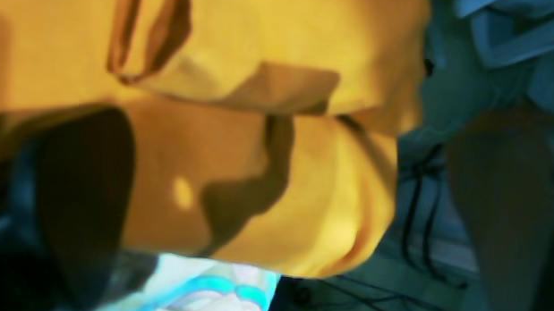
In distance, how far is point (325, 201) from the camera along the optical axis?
16.7 cm

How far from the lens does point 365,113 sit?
0.17 meters

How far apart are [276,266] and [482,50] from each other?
1.25m

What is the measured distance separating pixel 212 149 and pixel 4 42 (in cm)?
5.6

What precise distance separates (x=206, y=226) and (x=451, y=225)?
0.14m

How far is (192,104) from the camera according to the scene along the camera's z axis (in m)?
0.13

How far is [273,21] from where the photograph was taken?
0.422 ft

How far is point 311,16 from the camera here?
0.438 feet

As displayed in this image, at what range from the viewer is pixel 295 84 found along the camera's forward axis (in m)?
0.13

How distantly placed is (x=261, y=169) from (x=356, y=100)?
36mm

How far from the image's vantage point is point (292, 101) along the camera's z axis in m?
0.14

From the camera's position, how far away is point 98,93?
10.7 cm

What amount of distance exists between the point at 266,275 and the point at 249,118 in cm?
7.8

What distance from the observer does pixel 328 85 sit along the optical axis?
138 millimetres

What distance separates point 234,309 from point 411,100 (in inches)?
4.02

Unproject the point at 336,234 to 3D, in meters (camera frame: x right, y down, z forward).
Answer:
(0.022, 0.029, 0.177)

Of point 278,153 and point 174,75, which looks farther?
point 278,153

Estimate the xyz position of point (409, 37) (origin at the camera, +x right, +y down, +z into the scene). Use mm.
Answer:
(43, -38, 156)

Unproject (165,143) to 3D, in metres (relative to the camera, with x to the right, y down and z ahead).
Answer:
(-0.027, -0.003, 0.124)
